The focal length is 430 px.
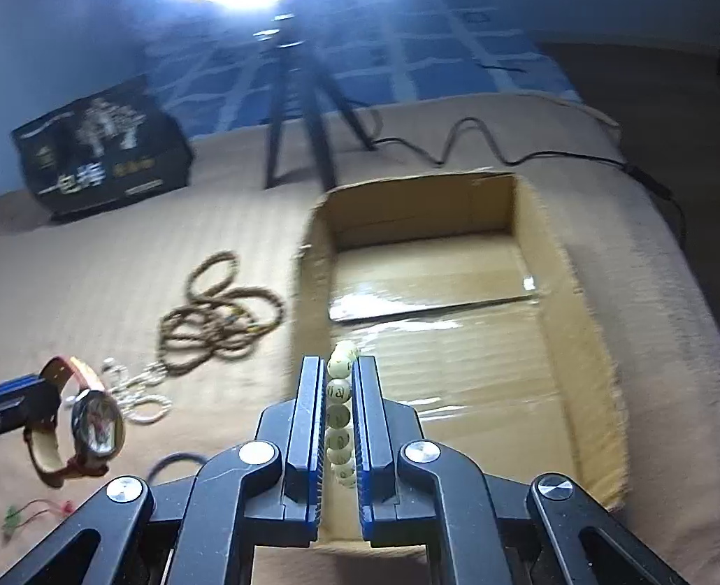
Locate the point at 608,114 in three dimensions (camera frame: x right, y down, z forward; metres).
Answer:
(0.746, -0.506, 1.040)

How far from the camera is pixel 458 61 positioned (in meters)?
0.63

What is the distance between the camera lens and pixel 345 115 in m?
0.43

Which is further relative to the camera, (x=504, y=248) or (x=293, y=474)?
(x=504, y=248)

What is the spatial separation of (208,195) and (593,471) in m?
0.47

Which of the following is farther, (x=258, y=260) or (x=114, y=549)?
(x=258, y=260)

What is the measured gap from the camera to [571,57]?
128.5cm

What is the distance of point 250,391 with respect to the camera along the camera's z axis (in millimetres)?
305

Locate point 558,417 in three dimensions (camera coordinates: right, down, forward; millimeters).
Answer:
(127, 81, 246)

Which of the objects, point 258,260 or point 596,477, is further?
point 258,260

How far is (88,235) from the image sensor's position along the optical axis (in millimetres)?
468

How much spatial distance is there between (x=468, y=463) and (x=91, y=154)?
21.59 inches

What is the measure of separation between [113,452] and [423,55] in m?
0.74

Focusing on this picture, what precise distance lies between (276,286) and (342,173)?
6.39 inches

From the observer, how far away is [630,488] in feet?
0.70

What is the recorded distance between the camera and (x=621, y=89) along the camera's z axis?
1115mm

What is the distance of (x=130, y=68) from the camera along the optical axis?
97.4cm
